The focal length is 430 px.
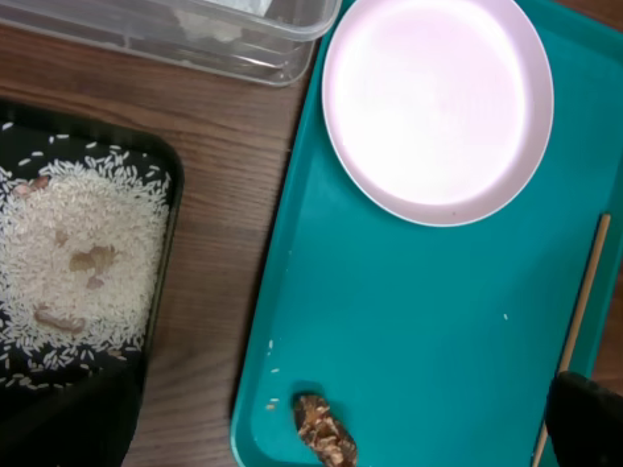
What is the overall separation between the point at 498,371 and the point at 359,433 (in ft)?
0.431

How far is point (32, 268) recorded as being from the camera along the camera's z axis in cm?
28.0

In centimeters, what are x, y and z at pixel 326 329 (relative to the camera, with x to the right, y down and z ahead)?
(1.2, 7.2, 32.5)

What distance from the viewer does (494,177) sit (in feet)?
1.095

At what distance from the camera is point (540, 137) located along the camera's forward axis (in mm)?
327

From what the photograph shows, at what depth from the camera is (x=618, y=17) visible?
1.173ft

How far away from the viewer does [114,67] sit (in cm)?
28.4

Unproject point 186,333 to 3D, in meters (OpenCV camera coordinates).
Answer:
(-0.087, 0.070, 0.307)

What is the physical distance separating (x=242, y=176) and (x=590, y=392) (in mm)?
260

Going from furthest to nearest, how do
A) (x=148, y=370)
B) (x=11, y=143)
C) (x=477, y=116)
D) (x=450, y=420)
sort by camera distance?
1. (x=450, y=420)
2. (x=477, y=116)
3. (x=148, y=370)
4. (x=11, y=143)

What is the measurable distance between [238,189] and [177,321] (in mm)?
101

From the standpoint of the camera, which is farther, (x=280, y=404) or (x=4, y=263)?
(x=280, y=404)

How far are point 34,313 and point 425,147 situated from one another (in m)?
0.289

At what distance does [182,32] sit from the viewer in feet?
0.883

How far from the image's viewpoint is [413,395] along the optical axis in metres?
0.344

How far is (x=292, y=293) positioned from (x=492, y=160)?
190mm

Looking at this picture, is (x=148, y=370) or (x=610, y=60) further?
(x=610, y=60)

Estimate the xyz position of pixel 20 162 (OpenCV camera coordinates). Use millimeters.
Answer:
(-177, -43, 275)

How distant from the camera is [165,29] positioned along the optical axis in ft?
0.887

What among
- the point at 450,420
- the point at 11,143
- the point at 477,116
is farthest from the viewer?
the point at 450,420

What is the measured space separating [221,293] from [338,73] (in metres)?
0.176

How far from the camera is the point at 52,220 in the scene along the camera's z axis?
280 millimetres

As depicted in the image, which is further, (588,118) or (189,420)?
(588,118)
